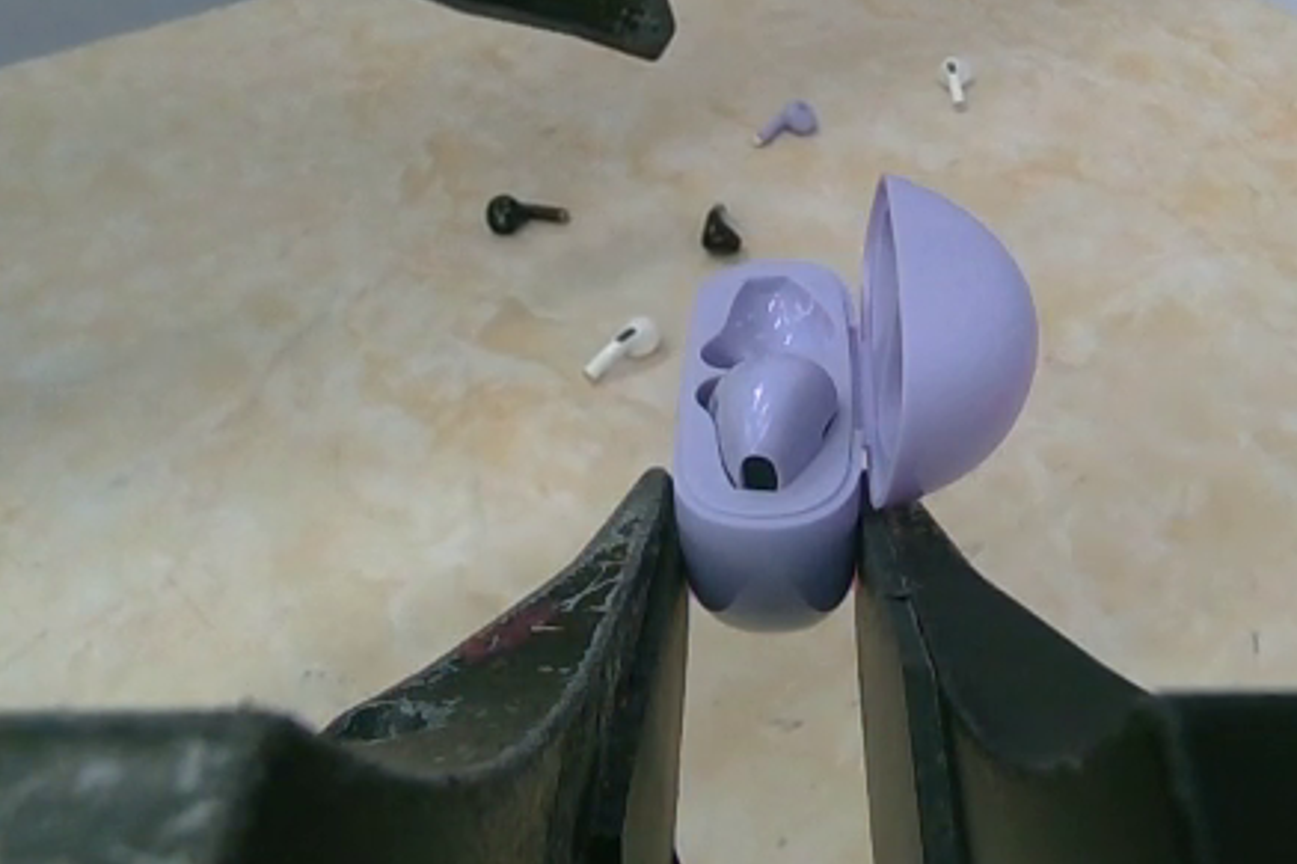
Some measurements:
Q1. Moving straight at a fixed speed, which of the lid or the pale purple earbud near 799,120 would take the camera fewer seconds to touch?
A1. the lid

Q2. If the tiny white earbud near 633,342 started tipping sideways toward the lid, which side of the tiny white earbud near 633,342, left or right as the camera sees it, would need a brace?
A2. right

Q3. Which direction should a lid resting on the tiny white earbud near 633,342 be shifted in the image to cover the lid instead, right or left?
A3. right

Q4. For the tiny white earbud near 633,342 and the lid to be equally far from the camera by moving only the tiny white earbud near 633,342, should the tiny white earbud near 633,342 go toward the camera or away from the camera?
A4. toward the camera

